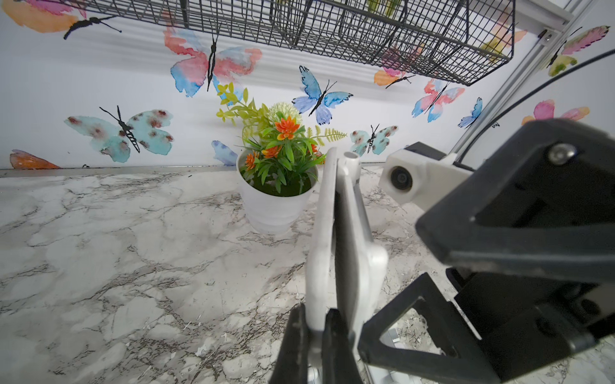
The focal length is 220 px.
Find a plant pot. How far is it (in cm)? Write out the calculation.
Pixel: (272, 212)
Opposite edges: (239, 185), (300, 213)
Size in the image = √((300 − 239)² + (213 − 185)²) = 67 px
Real size ≈ 10.3 cm
Depth = focal length × real size ÷ size in the image = 220 × 10.3 ÷ 67 = 33.8 cm
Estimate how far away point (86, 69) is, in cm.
31.3
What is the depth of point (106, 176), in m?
0.38
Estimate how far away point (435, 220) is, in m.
0.06
